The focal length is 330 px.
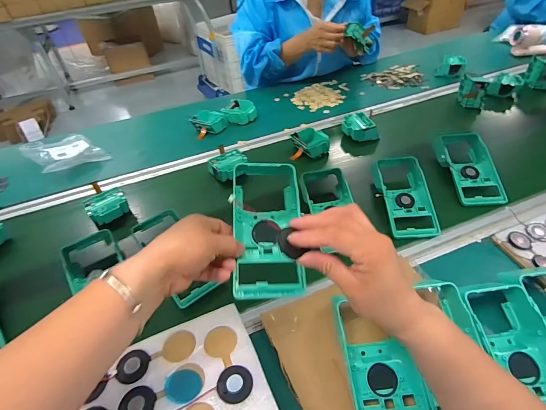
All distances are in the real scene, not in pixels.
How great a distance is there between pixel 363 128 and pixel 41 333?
0.73 meters

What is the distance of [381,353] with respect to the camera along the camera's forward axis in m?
0.42

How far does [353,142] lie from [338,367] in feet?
1.85

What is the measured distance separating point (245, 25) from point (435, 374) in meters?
1.06

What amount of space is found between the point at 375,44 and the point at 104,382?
125.2cm

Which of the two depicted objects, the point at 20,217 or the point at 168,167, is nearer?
the point at 20,217

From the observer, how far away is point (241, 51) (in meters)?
1.10

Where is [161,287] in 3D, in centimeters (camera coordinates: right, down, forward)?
(-9.7, 7.2, 28.9)

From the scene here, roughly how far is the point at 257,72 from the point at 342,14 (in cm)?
31.7

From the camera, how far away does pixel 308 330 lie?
458 millimetres

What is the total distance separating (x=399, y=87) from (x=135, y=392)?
40.88 inches

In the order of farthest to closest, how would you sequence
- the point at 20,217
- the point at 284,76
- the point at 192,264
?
the point at 284,76
the point at 20,217
the point at 192,264

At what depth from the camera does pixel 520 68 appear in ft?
3.30

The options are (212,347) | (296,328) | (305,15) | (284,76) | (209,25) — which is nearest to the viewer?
(212,347)

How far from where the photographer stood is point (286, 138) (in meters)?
0.82

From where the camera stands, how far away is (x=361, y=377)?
39.5 centimetres

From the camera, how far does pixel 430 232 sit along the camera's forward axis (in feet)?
1.90

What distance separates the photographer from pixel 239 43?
1098mm

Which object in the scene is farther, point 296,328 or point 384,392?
point 296,328

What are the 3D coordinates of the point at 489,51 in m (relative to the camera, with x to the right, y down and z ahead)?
(1.057, -0.747, 1.613)

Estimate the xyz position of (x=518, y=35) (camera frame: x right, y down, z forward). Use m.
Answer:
(0.820, -0.565, 1.104)

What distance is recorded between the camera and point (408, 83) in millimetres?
1045

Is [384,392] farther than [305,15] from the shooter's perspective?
No
